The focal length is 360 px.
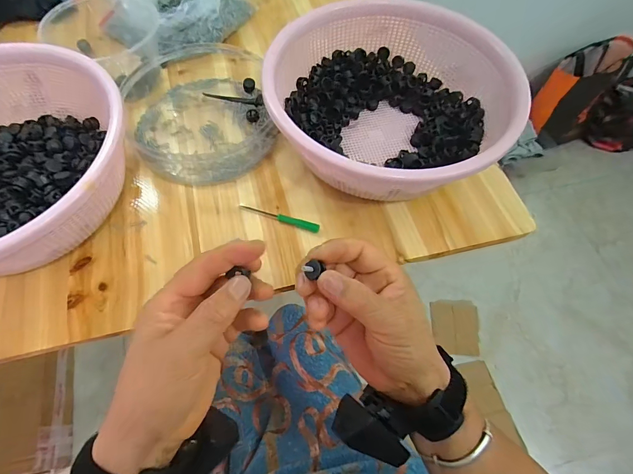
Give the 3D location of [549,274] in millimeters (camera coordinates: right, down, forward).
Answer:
(826, 132, 1320)

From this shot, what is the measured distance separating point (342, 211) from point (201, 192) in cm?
17.3

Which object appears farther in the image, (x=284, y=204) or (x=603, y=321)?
(x=603, y=321)

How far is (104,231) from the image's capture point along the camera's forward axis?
1.303 ft

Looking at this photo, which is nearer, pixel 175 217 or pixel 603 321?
pixel 175 217

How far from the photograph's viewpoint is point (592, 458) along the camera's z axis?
1015mm

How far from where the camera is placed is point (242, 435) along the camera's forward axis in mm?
523

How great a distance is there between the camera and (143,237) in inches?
15.80

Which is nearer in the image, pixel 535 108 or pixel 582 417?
pixel 582 417

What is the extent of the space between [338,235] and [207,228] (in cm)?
15.3

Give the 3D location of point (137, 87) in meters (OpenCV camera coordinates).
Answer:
(-0.260, -0.217, 0.500)

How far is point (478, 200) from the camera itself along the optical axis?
44.3 cm

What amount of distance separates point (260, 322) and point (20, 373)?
0.857 m

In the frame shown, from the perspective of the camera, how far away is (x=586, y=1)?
1487 mm

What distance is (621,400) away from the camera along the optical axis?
1.109 m

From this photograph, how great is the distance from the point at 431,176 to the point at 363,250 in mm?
146

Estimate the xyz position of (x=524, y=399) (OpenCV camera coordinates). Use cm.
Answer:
(60.1, 47.3, 108.0)

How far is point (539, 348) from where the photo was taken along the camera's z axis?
119.6cm

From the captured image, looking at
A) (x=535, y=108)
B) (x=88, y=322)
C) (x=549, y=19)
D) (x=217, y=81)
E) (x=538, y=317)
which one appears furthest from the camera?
(x=549, y=19)

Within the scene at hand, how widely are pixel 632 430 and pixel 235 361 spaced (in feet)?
3.765

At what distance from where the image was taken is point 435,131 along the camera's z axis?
0.447 metres

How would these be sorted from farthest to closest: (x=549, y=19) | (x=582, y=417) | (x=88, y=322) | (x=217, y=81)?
(x=549, y=19) → (x=582, y=417) → (x=217, y=81) → (x=88, y=322)

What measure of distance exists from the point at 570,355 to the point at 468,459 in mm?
1164
